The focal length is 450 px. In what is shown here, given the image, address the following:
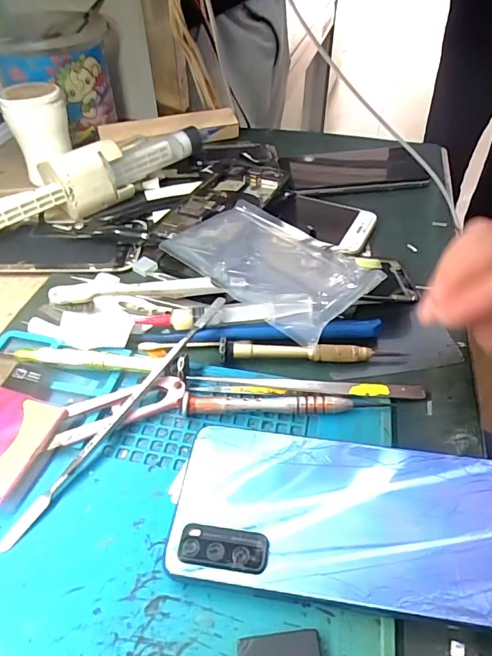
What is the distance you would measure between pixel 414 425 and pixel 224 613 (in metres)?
0.134

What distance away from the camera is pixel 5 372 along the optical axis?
26.8cm

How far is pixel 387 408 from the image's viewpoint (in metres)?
0.252

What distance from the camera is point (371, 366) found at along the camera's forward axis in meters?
0.287

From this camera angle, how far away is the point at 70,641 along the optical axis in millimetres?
183

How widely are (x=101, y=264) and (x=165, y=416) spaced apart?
14.9cm

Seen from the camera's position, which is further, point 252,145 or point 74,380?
point 252,145

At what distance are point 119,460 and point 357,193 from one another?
31.6cm

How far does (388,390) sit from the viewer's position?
10.19 inches

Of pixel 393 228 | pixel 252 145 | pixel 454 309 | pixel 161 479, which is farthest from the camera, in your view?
pixel 252 145

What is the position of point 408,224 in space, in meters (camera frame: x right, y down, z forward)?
(0.140, -0.089, 0.381)

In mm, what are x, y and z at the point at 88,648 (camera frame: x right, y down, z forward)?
(-62, 127, 181)

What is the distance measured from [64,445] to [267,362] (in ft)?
0.403

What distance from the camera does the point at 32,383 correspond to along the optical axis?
261 millimetres

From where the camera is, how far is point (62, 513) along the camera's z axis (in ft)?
0.712

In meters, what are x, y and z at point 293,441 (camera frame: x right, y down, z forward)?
(0.024, 0.059, 0.232)

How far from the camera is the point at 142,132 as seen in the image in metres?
0.483

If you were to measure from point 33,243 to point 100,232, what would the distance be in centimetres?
6.3

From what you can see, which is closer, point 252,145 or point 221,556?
point 221,556

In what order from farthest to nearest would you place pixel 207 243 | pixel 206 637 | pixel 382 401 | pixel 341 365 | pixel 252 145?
pixel 252 145 → pixel 207 243 → pixel 341 365 → pixel 382 401 → pixel 206 637

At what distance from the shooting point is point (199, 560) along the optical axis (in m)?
0.192

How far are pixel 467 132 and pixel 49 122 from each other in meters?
1.414
